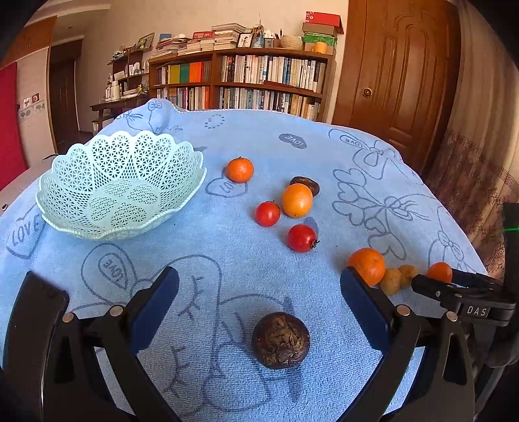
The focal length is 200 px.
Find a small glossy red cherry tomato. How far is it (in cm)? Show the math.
Position in the image: (267, 213)
Edge pixels: (258, 223), (277, 204)
Size in the image = √((277 − 258)² + (223 − 204)²) = 27 px
Actual size ≈ 2.9 cm
Distance from the camera = focal length × actual size ÷ size in the image = 200 × 2.9 ÷ 27 = 21.5 cm
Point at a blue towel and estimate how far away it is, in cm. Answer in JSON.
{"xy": [238, 270], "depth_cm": 17.5}
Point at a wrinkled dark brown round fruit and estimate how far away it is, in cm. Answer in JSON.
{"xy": [280, 336], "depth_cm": 10.8}
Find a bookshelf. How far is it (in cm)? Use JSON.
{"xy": [215, 56], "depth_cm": 108.6}
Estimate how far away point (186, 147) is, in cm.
25.6
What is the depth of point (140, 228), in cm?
13.7
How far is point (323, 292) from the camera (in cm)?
16.4
